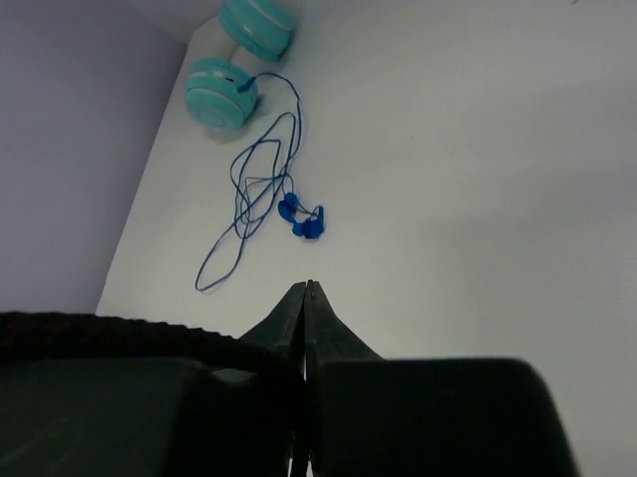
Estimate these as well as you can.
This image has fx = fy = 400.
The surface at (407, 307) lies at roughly 24.8 cm from the camera.
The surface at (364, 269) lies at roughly 28.1 cm from the camera.
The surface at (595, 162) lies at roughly 19.7 cm from the camera.
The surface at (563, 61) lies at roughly 22.3 cm from the camera.
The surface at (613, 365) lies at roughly 16.9 cm from the camera.
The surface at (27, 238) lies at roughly 63.6 cm from the camera.
